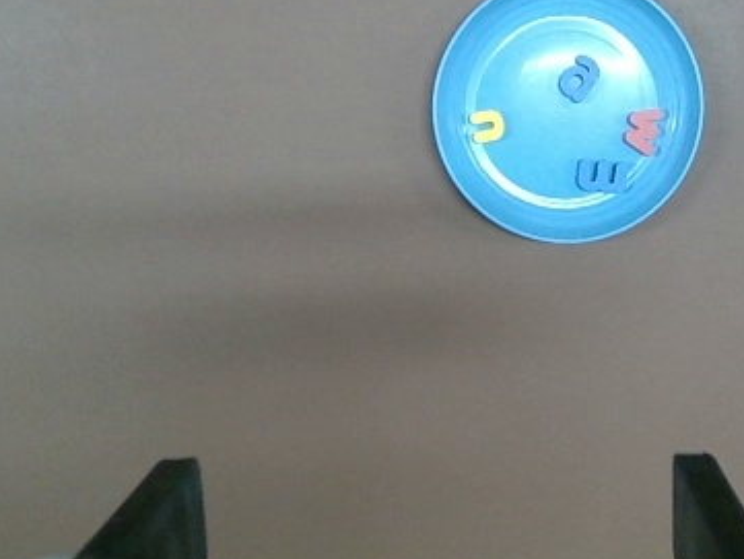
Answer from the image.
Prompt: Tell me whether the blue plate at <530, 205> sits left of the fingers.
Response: No

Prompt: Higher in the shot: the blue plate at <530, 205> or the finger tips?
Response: In the shot, the blue plate at <530, 205> appears higher than the finger tips.

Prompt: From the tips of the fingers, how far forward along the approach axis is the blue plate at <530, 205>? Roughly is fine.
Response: The blue plate at <530, 205> is 44 centimetres ahead.

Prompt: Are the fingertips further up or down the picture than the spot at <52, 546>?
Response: In the picture, the fingertips appear further up.

